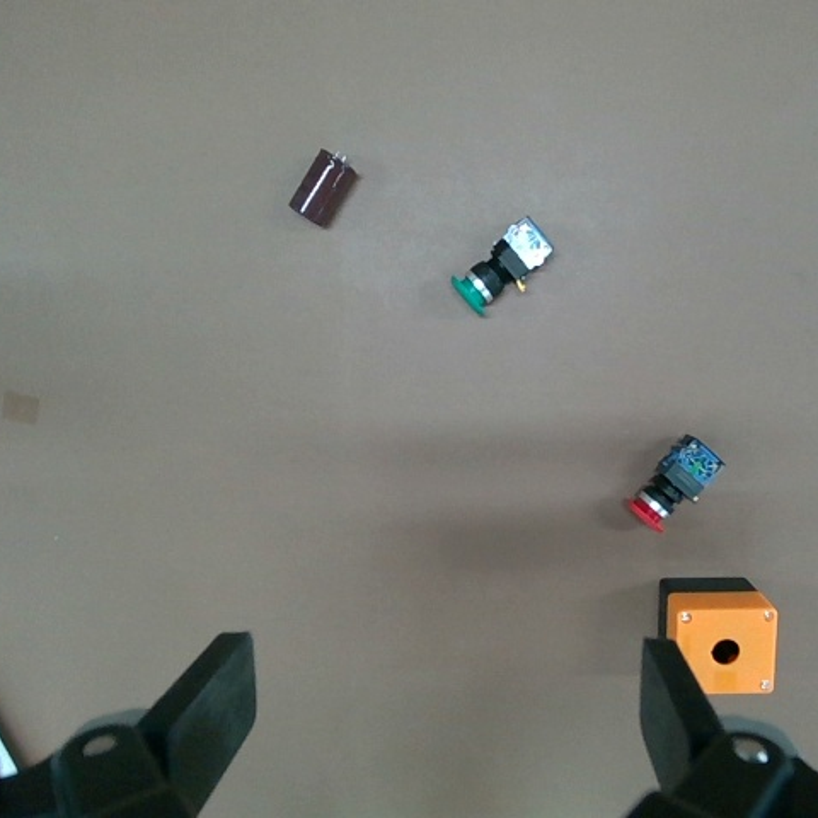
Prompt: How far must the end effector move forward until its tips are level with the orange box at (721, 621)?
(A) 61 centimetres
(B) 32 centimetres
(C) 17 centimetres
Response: B

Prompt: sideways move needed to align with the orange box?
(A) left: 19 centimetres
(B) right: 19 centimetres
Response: B

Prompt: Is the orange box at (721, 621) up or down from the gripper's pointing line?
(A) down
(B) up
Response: A

